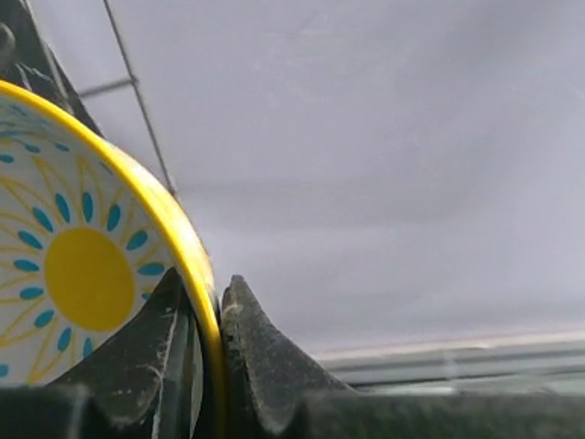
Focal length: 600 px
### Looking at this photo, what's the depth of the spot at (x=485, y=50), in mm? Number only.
484

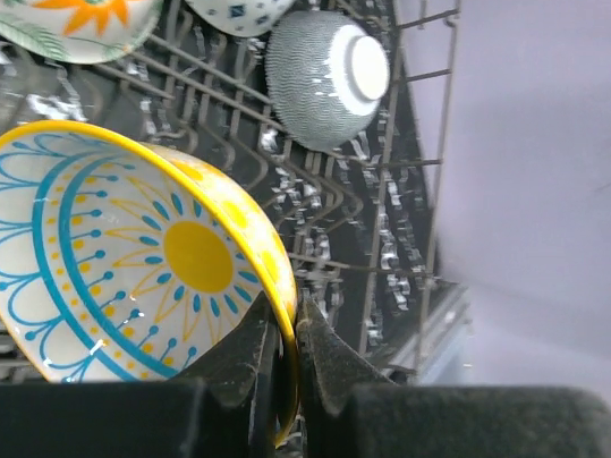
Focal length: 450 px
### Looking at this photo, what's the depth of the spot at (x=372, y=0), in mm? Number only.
472

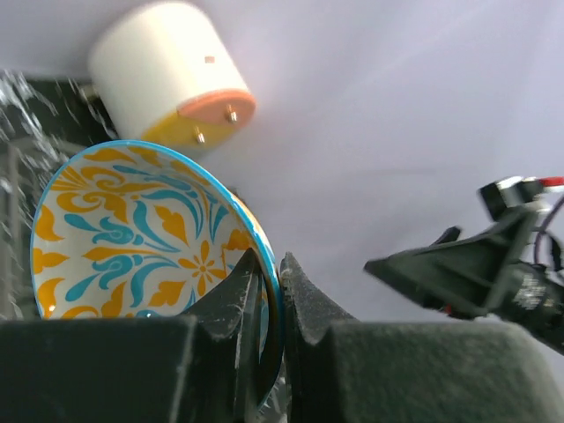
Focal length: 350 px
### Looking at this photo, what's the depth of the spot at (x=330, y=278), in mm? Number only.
704

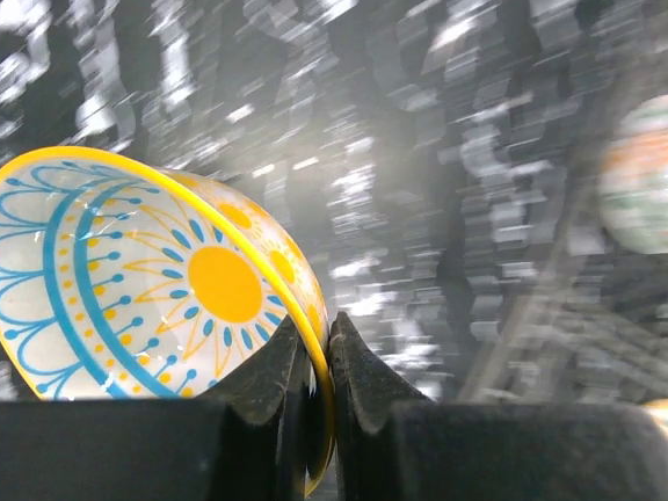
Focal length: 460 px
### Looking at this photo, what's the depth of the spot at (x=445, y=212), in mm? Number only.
309

